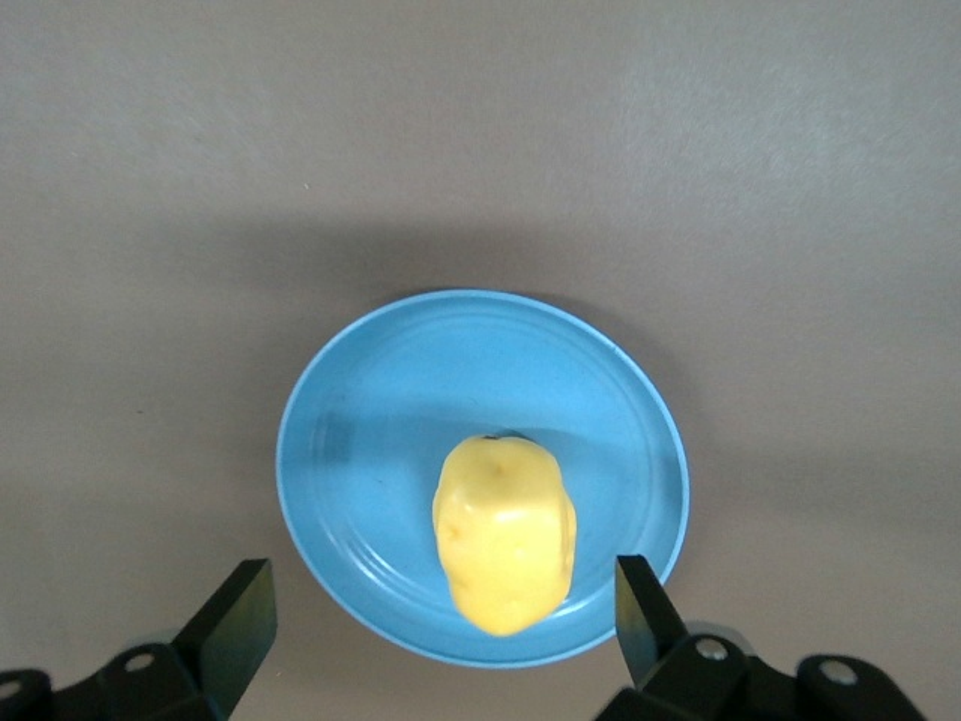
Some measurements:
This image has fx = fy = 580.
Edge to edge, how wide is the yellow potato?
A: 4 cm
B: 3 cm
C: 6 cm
C

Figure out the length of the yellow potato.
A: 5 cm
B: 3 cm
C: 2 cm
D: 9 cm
D

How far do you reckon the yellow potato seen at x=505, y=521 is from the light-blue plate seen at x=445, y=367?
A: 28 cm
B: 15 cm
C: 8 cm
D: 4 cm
C

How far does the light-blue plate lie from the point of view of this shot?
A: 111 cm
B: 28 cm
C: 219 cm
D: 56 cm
B

